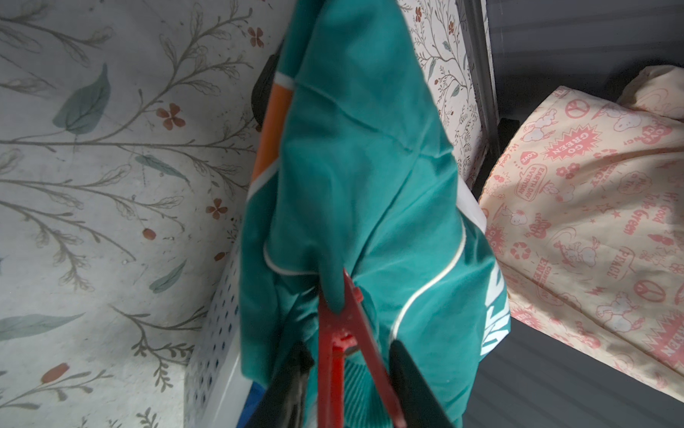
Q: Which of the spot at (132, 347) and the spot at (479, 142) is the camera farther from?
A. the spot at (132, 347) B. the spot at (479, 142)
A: B. the spot at (479, 142)
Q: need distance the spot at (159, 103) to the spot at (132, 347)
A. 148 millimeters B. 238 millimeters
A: A. 148 millimeters
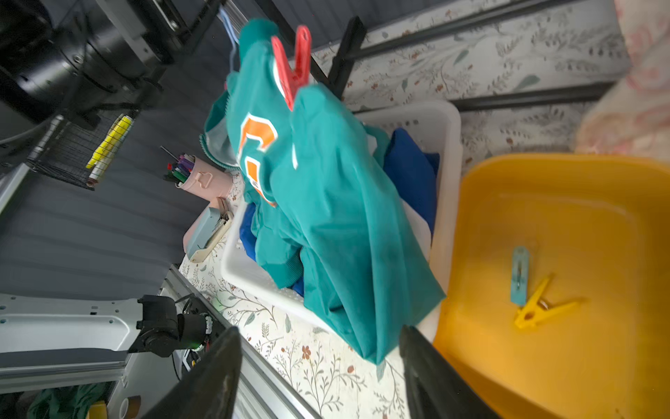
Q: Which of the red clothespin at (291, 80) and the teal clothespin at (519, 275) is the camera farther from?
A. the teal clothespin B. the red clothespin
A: A. the teal clothespin
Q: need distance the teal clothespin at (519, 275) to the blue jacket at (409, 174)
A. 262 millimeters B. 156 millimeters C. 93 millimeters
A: B. 156 millimeters
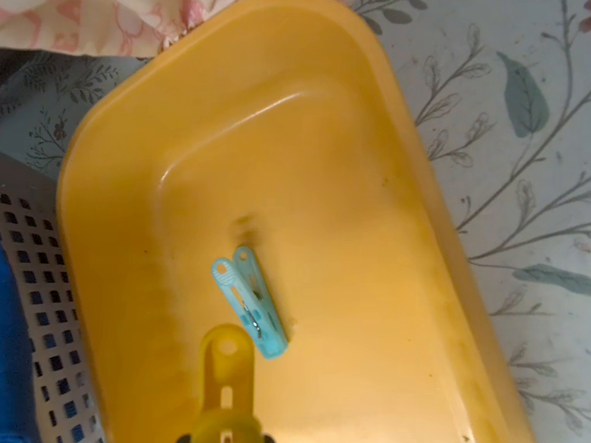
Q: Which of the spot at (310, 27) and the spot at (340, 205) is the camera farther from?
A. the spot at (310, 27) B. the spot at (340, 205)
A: B. the spot at (340, 205)
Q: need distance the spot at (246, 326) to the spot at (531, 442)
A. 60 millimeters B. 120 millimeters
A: B. 120 millimeters
